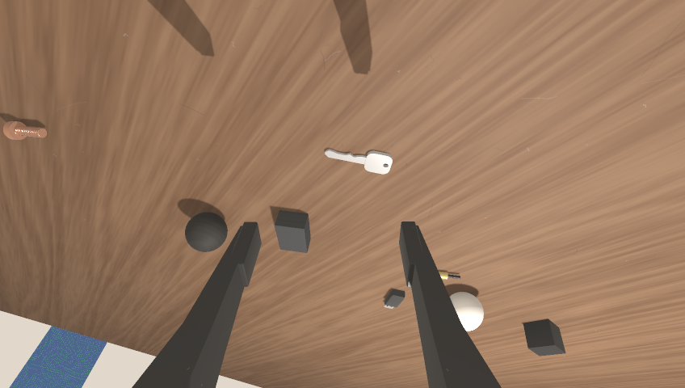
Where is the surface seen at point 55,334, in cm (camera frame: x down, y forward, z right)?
(73.1, 179.0, -149.8)

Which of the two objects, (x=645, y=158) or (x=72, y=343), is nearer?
(x=645, y=158)

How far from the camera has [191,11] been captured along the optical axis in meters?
0.197

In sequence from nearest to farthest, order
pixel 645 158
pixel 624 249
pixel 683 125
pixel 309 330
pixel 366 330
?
pixel 683 125, pixel 645 158, pixel 624 249, pixel 366 330, pixel 309 330

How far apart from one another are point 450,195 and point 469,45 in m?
0.126

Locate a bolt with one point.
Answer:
(22,131)

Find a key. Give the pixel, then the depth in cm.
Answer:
(369,161), 26.2 cm

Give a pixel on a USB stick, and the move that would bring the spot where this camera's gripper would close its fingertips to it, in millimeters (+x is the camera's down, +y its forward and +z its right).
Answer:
(394, 298), offset (109, 245, 71)

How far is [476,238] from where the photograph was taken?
0.321 meters

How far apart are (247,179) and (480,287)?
28.2 centimetres

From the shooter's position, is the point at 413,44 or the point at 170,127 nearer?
the point at 413,44

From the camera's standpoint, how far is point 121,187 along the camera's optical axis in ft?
1.123

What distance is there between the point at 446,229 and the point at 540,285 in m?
0.142

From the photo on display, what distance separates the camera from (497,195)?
0.274m

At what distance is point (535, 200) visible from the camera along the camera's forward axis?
272 millimetres

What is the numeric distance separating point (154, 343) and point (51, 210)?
21.50 inches

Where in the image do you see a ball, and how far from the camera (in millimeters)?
(206, 232), 326 millimeters

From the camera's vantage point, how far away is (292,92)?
22.9cm

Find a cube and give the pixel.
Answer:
[544,338]

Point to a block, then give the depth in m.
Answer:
(293, 231), 0.323 m

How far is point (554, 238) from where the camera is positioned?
0.304m

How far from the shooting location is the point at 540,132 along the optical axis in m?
0.224

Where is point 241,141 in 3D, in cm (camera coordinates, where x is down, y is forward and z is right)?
(-4.2, 26.9, -7.9)
